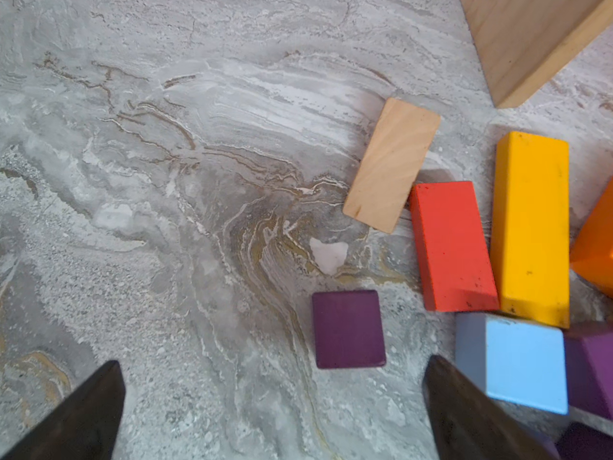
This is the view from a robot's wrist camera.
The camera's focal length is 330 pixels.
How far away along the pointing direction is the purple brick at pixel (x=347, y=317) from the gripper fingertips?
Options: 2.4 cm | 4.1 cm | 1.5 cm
4.1 cm
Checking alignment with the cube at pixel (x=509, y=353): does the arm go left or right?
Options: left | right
right
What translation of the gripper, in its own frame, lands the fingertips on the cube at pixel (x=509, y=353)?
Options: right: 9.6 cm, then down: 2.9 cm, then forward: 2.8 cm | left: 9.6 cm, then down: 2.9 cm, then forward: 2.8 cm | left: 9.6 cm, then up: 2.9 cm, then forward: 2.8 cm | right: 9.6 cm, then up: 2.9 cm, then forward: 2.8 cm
right: 9.6 cm, then down: 2.9 cm, then forward: 2.8 cm
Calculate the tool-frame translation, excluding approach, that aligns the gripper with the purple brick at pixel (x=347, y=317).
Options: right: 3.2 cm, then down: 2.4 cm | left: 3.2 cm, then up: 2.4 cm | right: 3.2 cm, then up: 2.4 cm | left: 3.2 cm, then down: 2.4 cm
right: 3.2 cm, then down: 2.4 cm
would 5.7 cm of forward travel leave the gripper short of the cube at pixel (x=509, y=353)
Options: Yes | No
No
